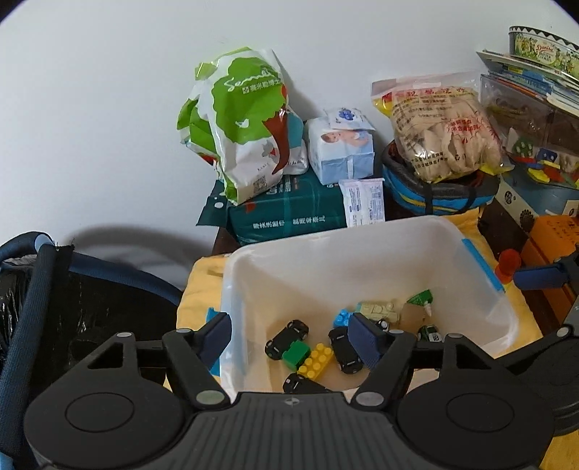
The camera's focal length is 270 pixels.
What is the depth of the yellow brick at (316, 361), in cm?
32.9
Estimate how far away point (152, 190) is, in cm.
66.1
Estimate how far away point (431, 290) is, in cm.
34.3
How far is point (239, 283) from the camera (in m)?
0.285
